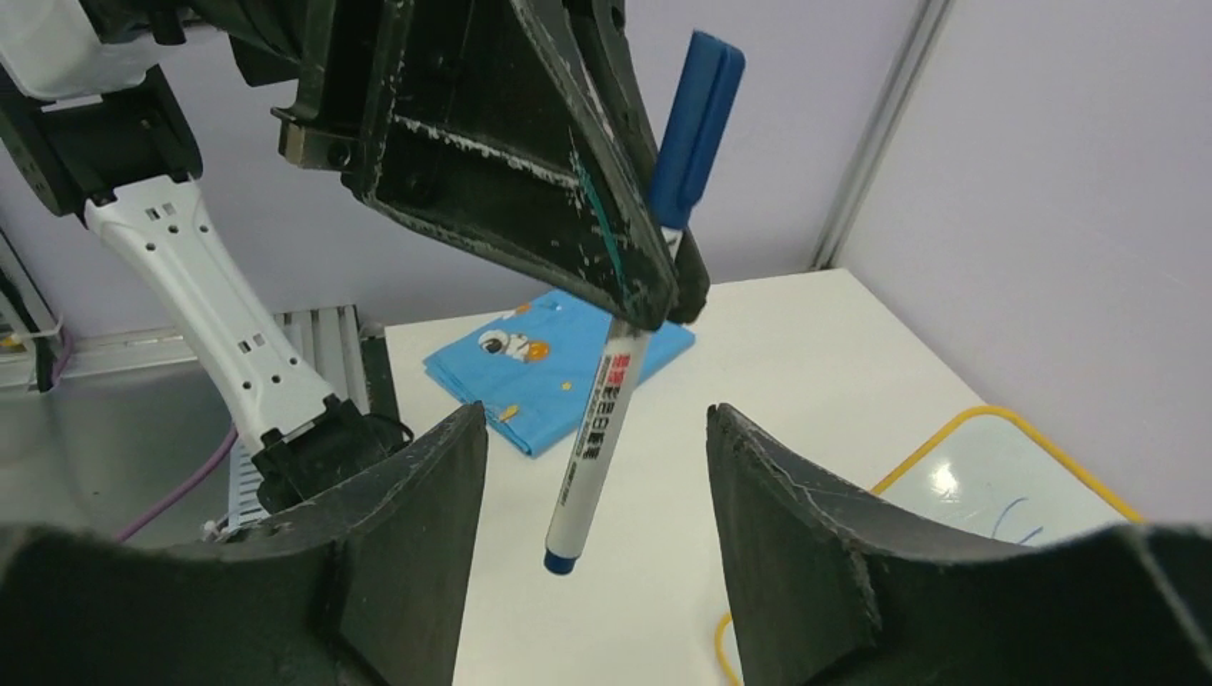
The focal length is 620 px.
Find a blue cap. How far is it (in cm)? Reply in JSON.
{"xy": [713, 67], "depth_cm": 12.4}
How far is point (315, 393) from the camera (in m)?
0.443
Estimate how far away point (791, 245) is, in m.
0.984
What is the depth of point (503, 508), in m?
0.576
